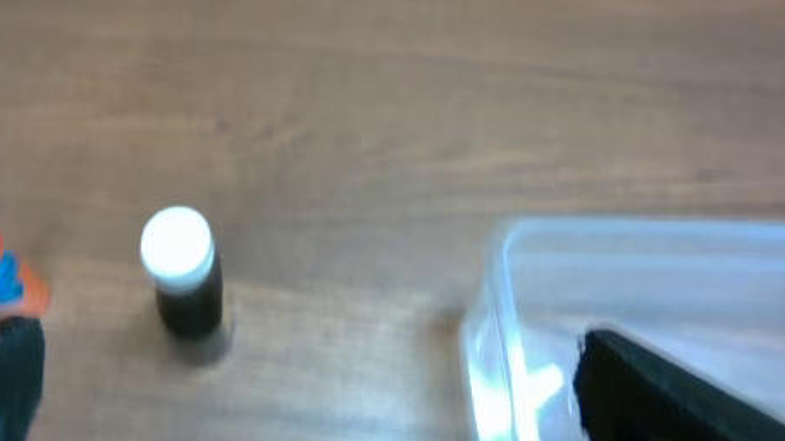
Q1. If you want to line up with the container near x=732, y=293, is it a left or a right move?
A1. My answer: right.

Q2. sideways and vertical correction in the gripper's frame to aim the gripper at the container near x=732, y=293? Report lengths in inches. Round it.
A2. You'd move 10 in right and 6 in down.

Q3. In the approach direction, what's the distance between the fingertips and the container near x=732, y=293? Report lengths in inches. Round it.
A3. 7 in forward.

